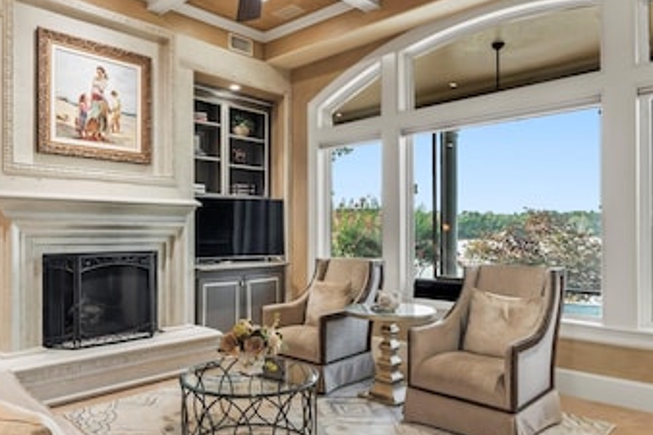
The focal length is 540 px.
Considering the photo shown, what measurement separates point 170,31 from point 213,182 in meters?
1.65

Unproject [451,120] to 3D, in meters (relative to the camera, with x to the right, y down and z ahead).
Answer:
(1.10, -0.87, 5.01)

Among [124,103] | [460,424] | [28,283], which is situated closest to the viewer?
[460,424]

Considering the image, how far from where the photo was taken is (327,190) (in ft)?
20.3

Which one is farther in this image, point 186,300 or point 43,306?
point 186,300

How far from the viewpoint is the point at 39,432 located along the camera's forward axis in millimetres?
1194

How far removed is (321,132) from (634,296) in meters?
3.42

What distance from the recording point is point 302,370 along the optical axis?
3.18 metres

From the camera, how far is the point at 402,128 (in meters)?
5.37

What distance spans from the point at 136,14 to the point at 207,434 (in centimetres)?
372

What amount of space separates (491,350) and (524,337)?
0.23 m

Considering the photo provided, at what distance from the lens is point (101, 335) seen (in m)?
4.40

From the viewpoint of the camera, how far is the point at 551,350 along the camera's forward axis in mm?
3495

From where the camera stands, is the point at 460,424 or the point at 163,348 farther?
the point at 163,348

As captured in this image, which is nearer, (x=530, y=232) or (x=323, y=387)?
(x=323, y=387)

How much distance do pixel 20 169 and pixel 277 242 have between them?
9.23 feet

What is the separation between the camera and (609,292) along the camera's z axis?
416 centimetres

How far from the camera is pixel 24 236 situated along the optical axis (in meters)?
3.99

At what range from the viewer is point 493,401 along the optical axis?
3.16 m

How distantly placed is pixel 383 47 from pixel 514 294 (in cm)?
295

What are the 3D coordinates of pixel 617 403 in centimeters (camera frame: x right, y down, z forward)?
(205, 132, 404)

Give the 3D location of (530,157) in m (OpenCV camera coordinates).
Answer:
(1.88, -0.56, 5.24)

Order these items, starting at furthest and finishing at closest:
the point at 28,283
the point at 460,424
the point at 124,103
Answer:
1. the point at 124,103
2. the point at 28,283
3. the point at 460,424
